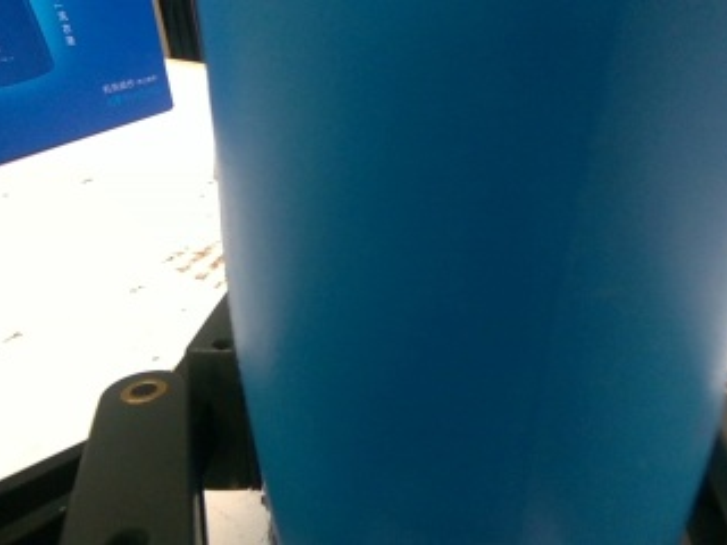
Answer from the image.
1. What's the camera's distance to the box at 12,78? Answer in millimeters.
363 mm
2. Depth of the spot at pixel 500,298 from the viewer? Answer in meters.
0.047 m
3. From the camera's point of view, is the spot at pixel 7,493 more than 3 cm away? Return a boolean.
true
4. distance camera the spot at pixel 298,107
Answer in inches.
1.8 in
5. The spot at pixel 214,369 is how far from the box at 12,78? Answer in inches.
15.7 in
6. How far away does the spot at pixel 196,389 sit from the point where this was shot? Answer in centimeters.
8.1 cm
